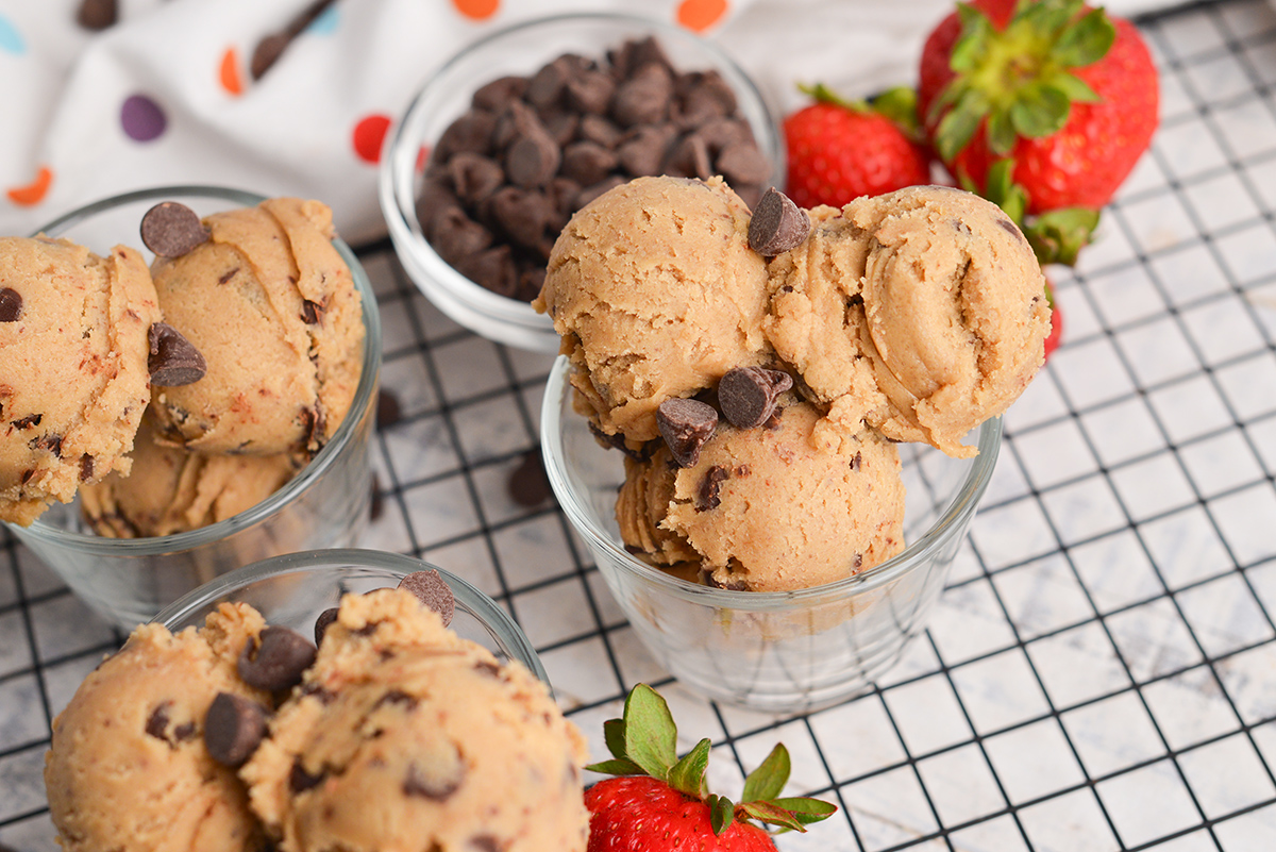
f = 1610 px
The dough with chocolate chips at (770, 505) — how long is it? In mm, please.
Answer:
Around 52mm, longest side.
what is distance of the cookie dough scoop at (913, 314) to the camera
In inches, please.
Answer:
Around 11.1in.
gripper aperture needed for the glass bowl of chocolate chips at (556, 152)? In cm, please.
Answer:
Somewhere near 9.3cm.
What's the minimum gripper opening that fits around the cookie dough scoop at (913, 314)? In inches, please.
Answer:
My estimate is 1.9in.
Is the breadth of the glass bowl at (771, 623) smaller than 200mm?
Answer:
yes
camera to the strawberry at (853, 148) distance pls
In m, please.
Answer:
0.397m.
